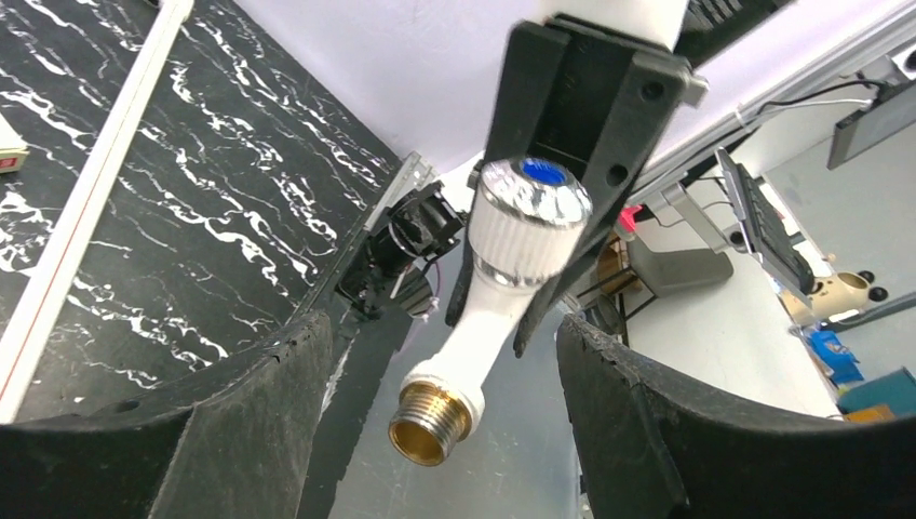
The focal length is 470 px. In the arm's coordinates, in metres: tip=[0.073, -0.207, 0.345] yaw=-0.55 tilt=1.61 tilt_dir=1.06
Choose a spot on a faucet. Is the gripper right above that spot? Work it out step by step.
Faucet: at (508, 281)
Going straight down, the gripper lands: below the picture
Gap right in the picture ≈ 0.015 m
Gap up in the picture ≈ 0.015 m
Picture right, in the arm's axes = (cos(yaw), sin(yaw)) = (cos(-0.55), sin(-0.55)) = (0.853, -0.523)
Picture up, in the arm's axes = (-sin(yaw), cos(yaw)) = (0.523, 0.853)
Move = gap right × picture right + gap up × picture up = 0.015 × (0.853, -0.523) + 0.015 × (0.523, 0.853) = (0.021, 0.005) m
New position = tip + move = (0.073, -0.207) + (0.021, 0.005) = (0.094, -0.202) m
Distance to move = √(0.021² + 0.005²) = 0.022 m
Lined up (within 0.02 m)? 0.022 ≥ 0.02, so no
